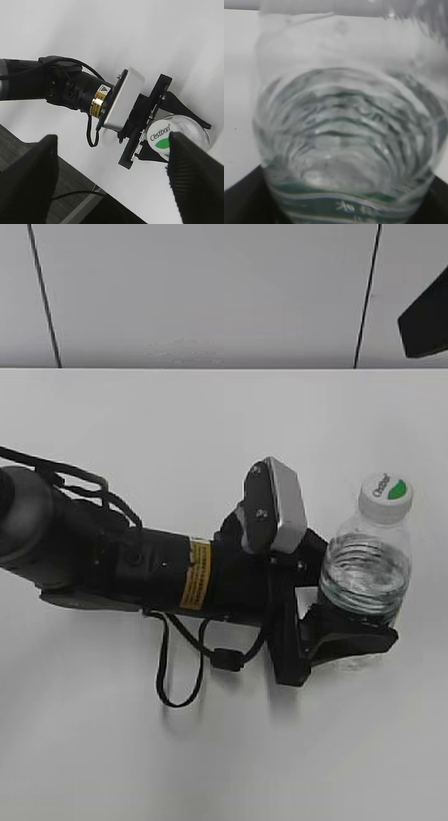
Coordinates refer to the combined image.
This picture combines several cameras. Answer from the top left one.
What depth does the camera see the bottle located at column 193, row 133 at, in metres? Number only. 0.262
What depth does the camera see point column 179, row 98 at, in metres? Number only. 0.388
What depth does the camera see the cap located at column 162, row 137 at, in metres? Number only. 0.216
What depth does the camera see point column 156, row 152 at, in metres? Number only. 0.314
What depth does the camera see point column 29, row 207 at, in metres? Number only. 0.085
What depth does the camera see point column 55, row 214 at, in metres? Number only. 1.289
